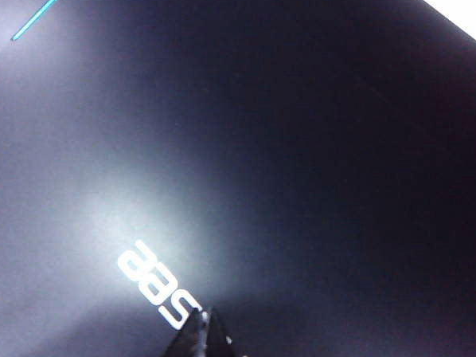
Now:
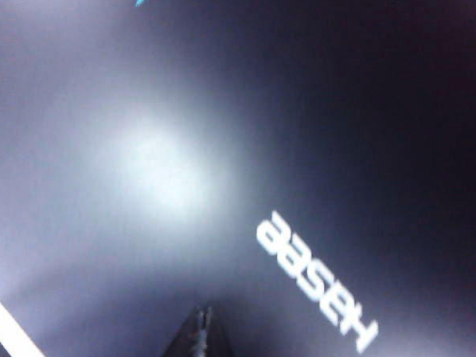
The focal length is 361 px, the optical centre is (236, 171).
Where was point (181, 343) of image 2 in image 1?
on the gripper
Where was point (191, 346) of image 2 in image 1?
on the gripper
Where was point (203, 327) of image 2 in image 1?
on the gripper
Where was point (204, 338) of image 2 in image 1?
on the gripper
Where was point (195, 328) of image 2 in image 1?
on the gripper
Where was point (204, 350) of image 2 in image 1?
on the gripper
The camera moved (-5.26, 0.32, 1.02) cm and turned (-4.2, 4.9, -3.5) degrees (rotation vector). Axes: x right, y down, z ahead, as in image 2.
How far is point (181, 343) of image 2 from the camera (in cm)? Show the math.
Same point in image 1: it moves with the camera, so can't triangulate
Estimated depth ≈ 8.0 cm
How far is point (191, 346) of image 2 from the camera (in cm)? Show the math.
Same point in image 1: it moves with the camera, so can't triangulate
Estimated depth ≈ 7.9 cm
